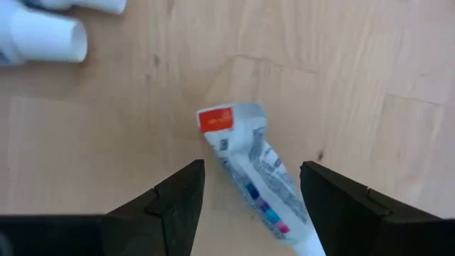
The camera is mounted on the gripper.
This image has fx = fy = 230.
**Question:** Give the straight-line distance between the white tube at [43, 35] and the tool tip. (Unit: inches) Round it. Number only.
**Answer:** 4

